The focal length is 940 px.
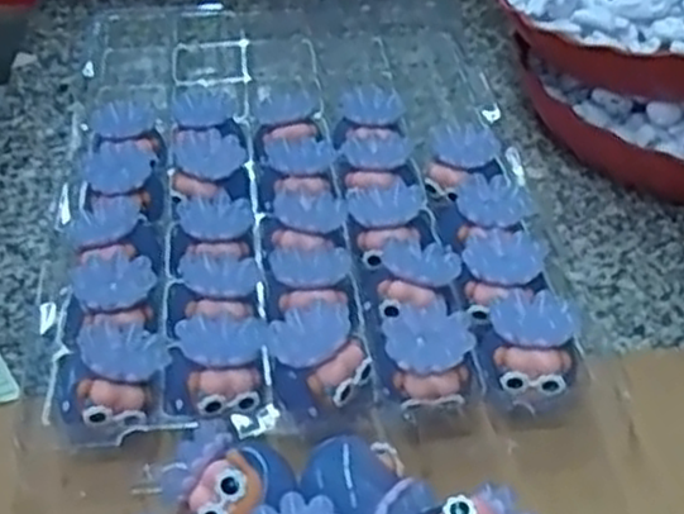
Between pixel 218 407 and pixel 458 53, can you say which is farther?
pixel 458 53

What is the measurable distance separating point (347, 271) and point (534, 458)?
11.7 cm

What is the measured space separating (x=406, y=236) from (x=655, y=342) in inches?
5.26

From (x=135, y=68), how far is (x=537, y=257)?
0.33m

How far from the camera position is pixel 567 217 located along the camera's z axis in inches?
21.45

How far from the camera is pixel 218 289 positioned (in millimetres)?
429

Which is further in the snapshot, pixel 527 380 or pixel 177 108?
pixel 177 108

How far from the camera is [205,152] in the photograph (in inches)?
19.49

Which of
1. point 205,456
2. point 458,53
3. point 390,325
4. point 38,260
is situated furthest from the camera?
point 458,53

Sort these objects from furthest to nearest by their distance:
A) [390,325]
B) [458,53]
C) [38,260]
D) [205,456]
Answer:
[458,53] > [38,260] > [390,325] > [205,456]

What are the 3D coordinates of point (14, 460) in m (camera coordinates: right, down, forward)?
(-0.141, 0.087, 0.400)

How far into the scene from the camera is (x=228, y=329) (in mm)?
409

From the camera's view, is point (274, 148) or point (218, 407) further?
point (274, 148)

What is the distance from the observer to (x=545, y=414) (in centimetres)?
42.3

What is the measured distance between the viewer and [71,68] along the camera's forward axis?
64.2 centimetres

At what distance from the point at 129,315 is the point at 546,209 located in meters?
0.25

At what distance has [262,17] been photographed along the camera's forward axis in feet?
2.27

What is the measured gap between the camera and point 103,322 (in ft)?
1.35

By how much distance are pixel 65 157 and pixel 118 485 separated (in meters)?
0.24

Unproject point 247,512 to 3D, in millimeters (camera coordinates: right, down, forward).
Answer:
(-35, 94, 351)

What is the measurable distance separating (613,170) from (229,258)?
0.792 ft

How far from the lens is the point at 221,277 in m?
0.43

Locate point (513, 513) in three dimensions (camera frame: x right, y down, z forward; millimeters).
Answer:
(64, 95, 357)
